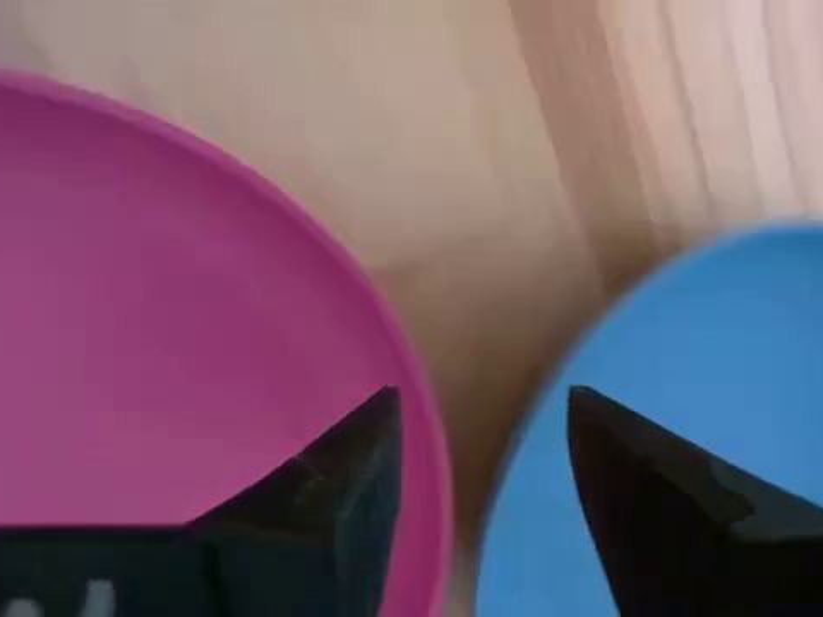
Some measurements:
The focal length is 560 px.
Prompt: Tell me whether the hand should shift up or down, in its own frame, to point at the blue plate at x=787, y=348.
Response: down

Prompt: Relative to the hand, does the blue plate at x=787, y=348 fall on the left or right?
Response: right

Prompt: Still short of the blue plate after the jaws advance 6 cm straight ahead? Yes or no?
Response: yes

